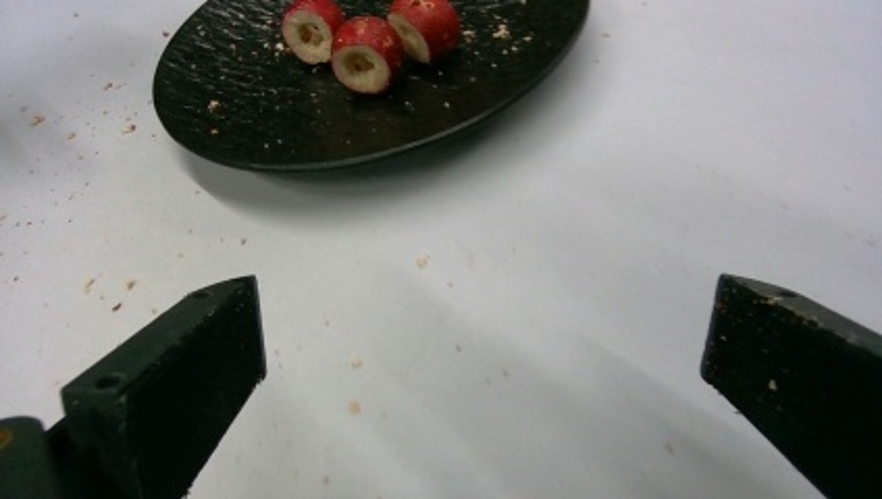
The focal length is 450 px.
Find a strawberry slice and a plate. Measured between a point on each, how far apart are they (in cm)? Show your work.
Strawberry slice: at (427, 36), depth: about 18.6 cm
Plate: at (258, 109), depth: about 20.1 cm
Gap across the image: about 8.0 cm
Depth gap = 20.1 - 18.6 = 1.5 cm
Distance = sqrt(gap across the image^2 + depth gap^2) = sqrt(8.0^2 + 1.5^2) = 8.1 cm
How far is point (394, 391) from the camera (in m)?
0.131
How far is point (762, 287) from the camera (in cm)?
7.7
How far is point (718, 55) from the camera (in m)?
0.189
